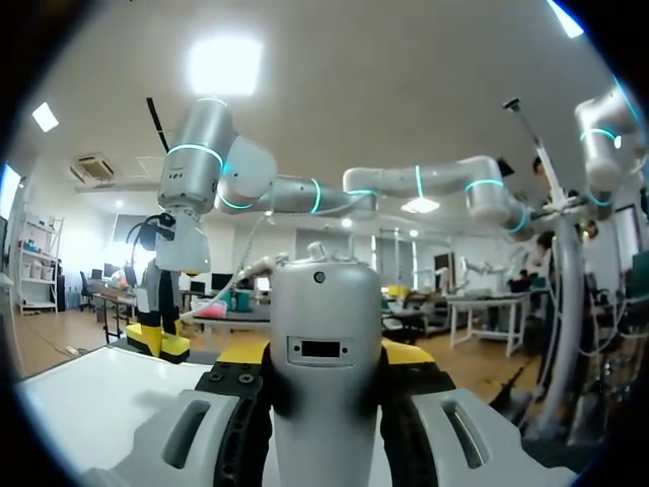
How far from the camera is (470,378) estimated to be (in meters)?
1.511

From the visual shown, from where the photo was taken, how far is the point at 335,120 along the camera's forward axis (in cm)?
200.9

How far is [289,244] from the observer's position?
492.2cm

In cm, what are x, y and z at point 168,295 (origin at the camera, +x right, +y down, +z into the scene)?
(-24.3, 6.8, 25.4)

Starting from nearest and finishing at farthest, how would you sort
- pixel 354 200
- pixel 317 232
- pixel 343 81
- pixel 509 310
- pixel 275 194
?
pixel 275 194, pixel 354 200, pixel 343 81, pixel 509 310, pixel 317 232

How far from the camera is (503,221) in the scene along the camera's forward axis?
0.480 meters

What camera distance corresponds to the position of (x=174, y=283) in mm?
268

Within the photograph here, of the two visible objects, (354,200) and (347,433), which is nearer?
(347,433)

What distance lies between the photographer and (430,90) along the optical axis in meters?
1.440

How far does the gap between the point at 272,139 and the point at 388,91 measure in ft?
4.787

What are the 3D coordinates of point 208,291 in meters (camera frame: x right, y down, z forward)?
(-2.652, 0.892, 4.120)

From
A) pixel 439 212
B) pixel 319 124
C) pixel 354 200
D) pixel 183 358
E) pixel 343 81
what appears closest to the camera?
pixel 183 358

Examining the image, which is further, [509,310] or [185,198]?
[509,310]

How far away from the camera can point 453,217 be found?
4.422 metres

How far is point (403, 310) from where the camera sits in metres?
2.022

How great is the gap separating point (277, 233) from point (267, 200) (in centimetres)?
456.8

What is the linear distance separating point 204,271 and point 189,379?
240 millimetres

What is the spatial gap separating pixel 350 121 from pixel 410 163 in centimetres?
118.9

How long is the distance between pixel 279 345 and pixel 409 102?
7.633ft

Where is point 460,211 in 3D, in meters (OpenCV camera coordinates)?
(2.958, -0.889, 4.145)

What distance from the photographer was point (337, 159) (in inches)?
108.91

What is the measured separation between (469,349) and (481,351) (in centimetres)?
21.2

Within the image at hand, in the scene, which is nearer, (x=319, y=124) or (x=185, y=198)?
(x=185, y=198)
